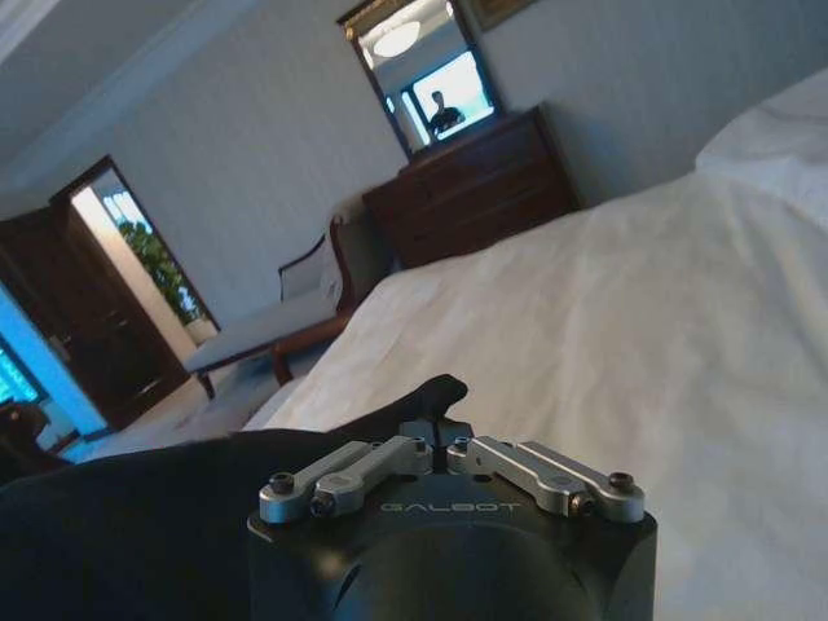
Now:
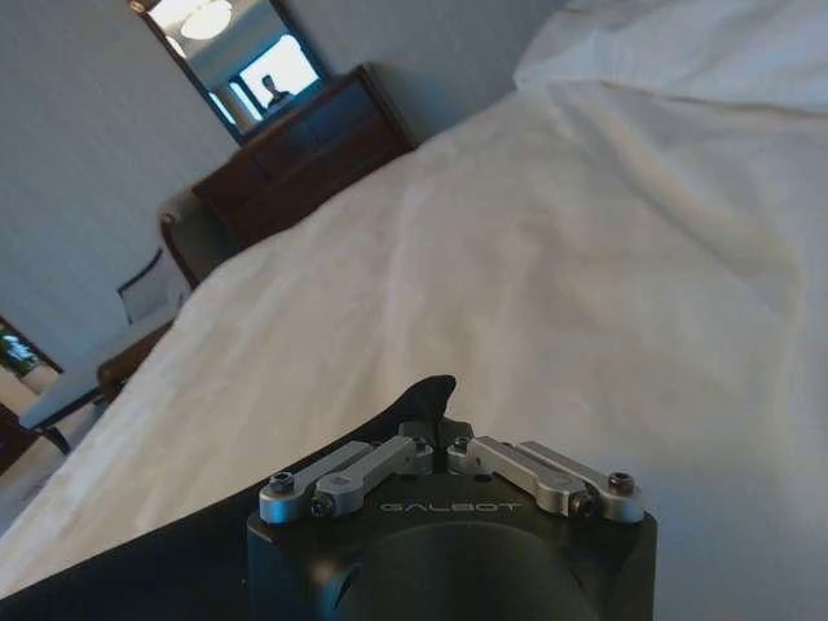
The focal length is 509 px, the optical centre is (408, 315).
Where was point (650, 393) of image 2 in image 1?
[775, 506]
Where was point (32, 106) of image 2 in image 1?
[248, 106]
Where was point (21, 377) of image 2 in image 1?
[184, 325]
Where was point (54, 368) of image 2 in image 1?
[214, 324]
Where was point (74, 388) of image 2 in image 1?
[228, 347]
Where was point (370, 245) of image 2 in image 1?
[543, 307]
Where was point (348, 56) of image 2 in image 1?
[527, 95]
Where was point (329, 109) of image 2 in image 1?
[499, 142]
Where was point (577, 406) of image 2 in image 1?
[717, 499]
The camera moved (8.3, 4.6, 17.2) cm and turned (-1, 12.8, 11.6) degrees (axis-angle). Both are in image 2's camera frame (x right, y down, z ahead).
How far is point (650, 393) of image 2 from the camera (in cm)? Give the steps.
Match in image 1: (775, 506)
Lens distortion: small
Without the rotation = (775, 506) rotated by (1, -12.8, -11.6) degrees = (648, 416)
Disparity in y = 416 - 393 = 23 px
Pixels from centre = 416 - 315 = 101 px
Depth = (focal length * move down - pixels from centre * move ahead) / disparity = (509 * 4.6 - 101 * 17.2) / 23 = (2341.4 - 1737.2) / 23 = 604.2 / 23 = 26.3 cm
